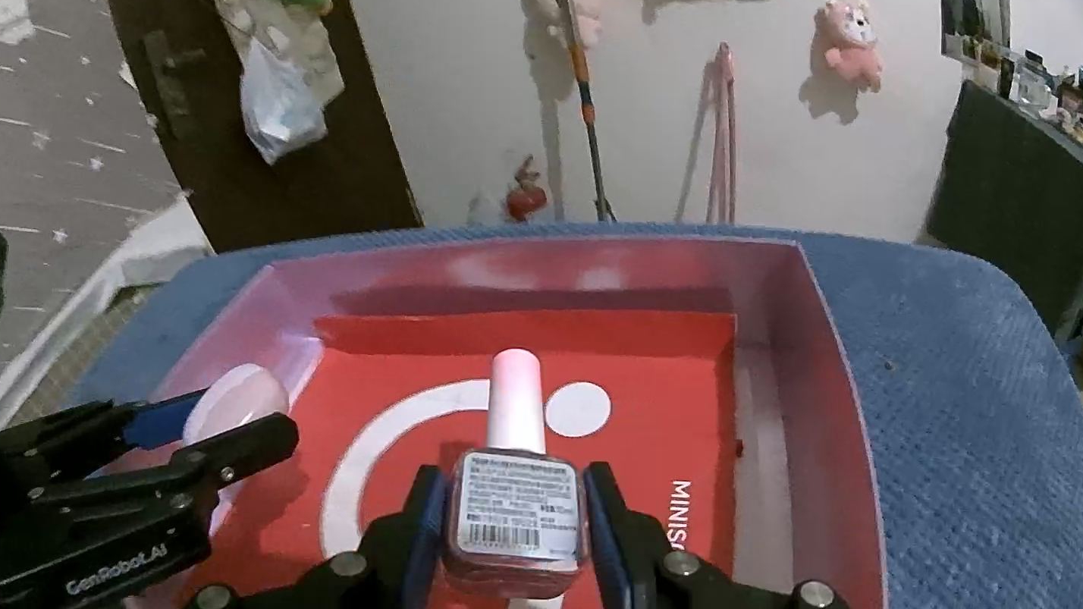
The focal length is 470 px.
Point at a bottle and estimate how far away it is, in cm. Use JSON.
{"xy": [516, 500], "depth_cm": 10.5}
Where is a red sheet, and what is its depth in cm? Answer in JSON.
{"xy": [663, 440], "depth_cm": 20.2}
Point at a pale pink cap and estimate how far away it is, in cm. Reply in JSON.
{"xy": [515, 402], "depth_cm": 13.6}
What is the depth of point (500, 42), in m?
1.11
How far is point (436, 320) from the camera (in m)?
0.27
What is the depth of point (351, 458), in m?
0.24
